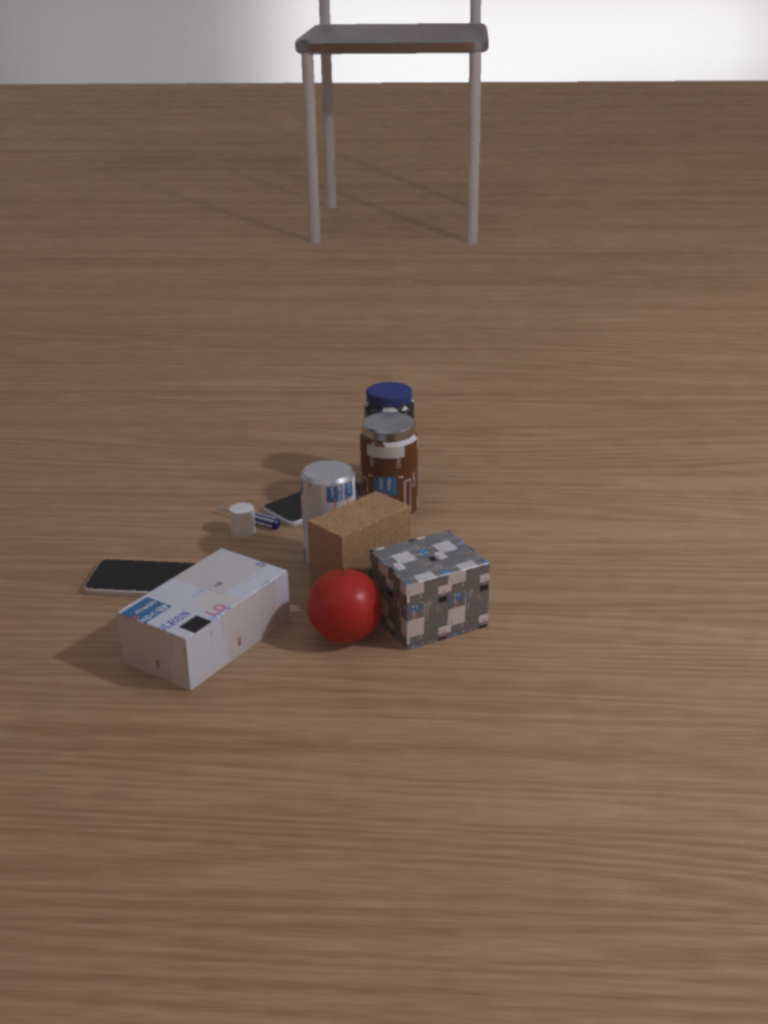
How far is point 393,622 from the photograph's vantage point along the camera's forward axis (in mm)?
1335

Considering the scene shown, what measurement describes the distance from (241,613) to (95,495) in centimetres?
47.3

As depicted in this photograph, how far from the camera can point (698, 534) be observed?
5.090 feet

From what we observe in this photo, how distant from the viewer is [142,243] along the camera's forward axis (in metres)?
2.934

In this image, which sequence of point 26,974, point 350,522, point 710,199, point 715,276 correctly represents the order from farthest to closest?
point 710,199 > point 715,276 > point 350,522 > point 26,974

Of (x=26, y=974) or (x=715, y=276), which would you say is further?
(x=715, y=276)

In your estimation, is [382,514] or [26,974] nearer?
[26,974]

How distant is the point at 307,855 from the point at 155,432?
0.983 m

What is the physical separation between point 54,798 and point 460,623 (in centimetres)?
47.3

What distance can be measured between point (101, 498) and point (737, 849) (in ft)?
3.248

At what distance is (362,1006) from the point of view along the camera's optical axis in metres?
0.894

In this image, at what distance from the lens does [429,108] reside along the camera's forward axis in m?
4.808

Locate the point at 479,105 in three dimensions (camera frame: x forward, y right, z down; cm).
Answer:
(274.8, 21.8, -92.8)

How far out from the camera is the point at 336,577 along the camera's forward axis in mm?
1311

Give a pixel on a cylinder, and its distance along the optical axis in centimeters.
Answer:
(242, 519), 154.9 centimeters

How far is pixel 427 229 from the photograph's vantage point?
3023mm

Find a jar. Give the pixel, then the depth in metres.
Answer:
(390, 457), 1.549 metres

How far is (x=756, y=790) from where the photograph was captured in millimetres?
1105

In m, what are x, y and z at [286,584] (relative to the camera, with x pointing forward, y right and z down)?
(1.357, -0.110, 0.082)
